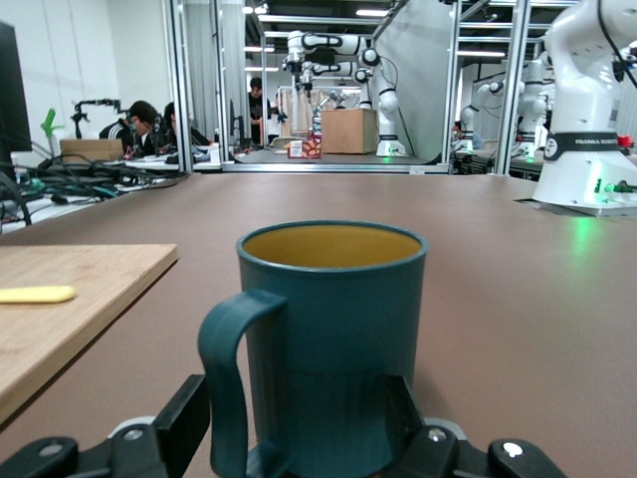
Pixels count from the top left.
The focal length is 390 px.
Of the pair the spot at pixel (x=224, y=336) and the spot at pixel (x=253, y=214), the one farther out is the spot at pixel (x=253, y=214).
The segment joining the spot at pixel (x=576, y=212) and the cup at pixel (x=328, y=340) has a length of 31.4in.
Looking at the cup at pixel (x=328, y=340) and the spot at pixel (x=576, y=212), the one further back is the spot at pixel (x=576, y=212).
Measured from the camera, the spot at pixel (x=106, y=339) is 10.7in away.
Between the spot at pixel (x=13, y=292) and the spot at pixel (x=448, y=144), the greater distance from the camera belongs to the spot at pixel (x=448, y=144).
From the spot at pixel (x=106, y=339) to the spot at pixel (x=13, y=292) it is 3.7in.
